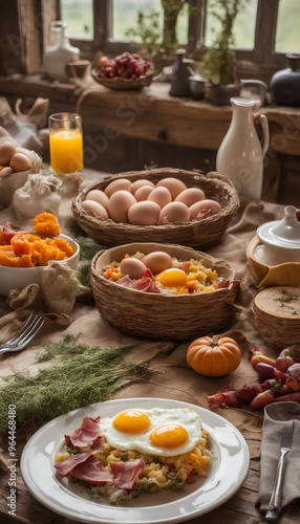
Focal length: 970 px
larger camera distance the table knife or the bowl of red fruit near column 124, row 71 = The bowl of red fruit
which bigger the bowl of red fruit near column 124, row 71 vs the fried egg near column 153, row 431 = The bowl of red fruit
the basket of eggs near column 156, row 208 length estimate = 0.32 meters
deeper of the fried egg near column 153, row 431 and the basket of eggs near column 156, row 208 = The basket of eggs
spatial distance the white ceramic pitcher near column 243, row 150 to the fried egg near column 153, row 431 = 0.85 meters
object width the white ceramic pitcher = 0.10 meters
